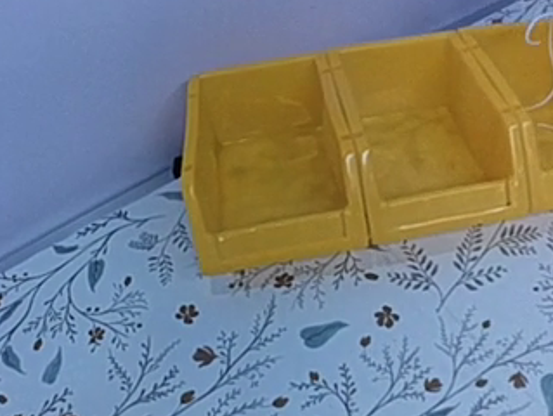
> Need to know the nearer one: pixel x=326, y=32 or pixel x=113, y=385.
pixel x=113, y=385
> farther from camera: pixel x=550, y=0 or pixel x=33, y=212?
pixel x=550, y=0
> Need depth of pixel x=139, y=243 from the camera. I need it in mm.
477mm
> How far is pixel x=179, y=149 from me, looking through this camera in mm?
559mm
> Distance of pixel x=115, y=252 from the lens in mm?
476mm
